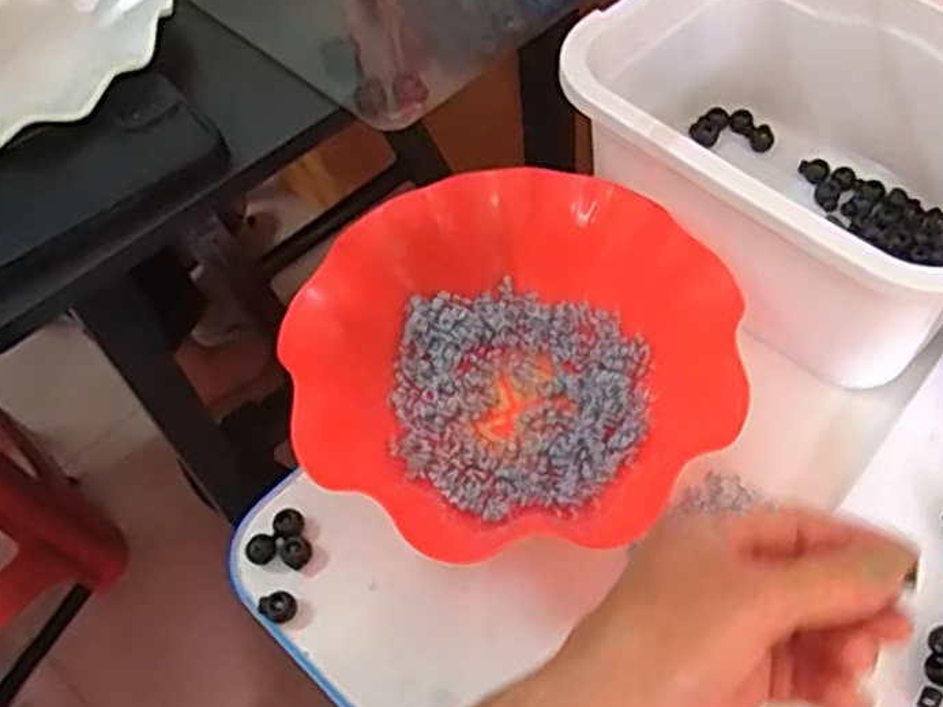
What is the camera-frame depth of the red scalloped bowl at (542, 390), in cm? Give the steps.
Opposite edges: (281, 364), (743, 364)
True size across the line of sight ~ 24.5 cm
Size in the image = 743 - 281 = 462 px
Focal length ~ 910 px
Distance = focal length * true size / size in the image = 910 * 24.5 / 462 = 48.3 cm
